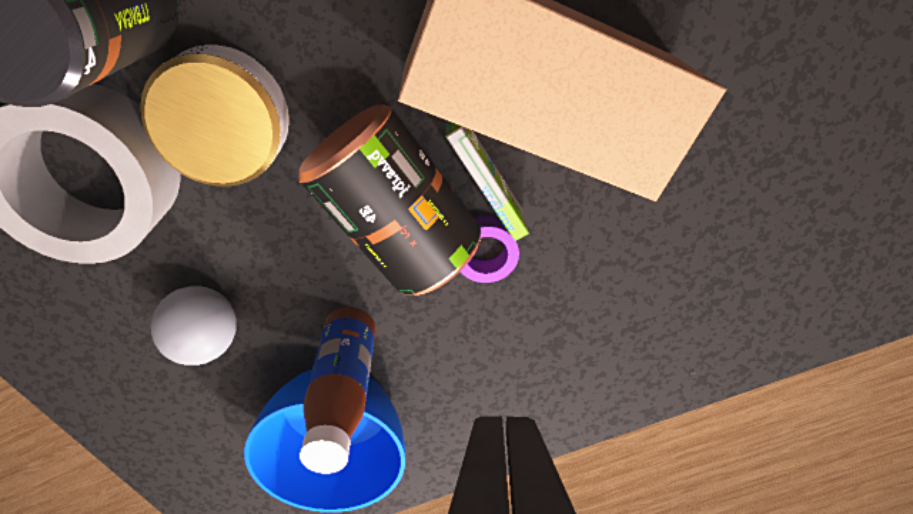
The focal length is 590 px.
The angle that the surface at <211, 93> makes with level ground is 0°.
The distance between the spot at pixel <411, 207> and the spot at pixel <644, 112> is 0.144 m.
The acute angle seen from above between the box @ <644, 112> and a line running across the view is 22°.
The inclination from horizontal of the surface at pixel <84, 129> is 0°.
